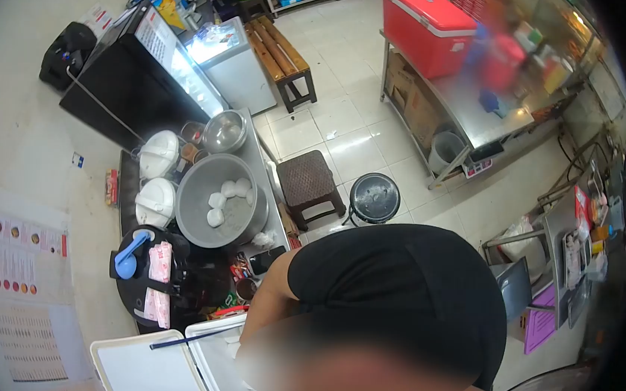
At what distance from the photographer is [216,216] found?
94.7 centimetres

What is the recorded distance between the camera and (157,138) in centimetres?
87.1

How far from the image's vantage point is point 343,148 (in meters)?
1.821

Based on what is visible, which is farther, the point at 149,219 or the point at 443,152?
the point at 443,152

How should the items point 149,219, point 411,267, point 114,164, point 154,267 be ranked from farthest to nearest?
point 114,164, point 149,219, point 154,267, point 411,267

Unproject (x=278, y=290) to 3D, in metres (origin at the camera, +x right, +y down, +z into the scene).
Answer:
(-0.058, 0.171, 0.385)

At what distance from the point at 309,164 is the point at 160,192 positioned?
0.786 m

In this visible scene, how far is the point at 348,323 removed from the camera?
0.170m

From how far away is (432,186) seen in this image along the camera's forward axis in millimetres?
1486

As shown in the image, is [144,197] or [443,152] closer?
[144,197]

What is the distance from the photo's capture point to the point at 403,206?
158.2 cm

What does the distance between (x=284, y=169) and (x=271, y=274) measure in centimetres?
94.4

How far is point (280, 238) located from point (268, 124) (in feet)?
4.359

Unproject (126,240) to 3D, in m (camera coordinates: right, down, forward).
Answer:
(-0.674, 0.171, 0.627)

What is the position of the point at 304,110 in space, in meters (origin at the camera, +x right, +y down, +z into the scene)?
(-0.064, -0.748, 1.942)

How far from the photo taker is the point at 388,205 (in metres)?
1.176

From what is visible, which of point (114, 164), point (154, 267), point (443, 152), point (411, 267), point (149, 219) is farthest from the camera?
point (443, 152)

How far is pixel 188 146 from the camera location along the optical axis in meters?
0.912

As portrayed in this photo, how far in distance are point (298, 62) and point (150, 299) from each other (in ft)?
5.803

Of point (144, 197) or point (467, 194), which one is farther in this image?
point (467, 194)

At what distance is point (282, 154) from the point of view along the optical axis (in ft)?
6.014

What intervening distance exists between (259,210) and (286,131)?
3.862ft

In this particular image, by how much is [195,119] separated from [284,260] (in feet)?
3.238
